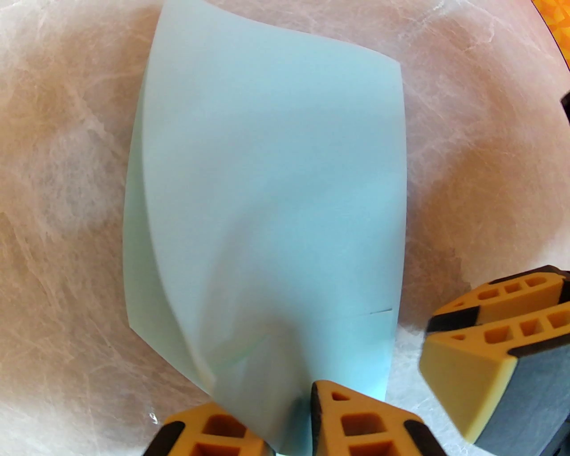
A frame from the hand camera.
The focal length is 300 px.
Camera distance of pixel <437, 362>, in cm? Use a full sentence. From the viewpoint of this photo, pixel <437, 362> is 8.2 cm away.
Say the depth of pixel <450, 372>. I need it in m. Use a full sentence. The distance between the lens and pixel <450, 372> is 0.076 m.
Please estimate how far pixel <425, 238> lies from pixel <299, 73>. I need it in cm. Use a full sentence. The distance of pixel <425, 238> from pixel <299, 73> is about 8.2 cm.
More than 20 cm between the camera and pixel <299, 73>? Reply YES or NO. NO
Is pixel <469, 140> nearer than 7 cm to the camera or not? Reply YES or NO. NO
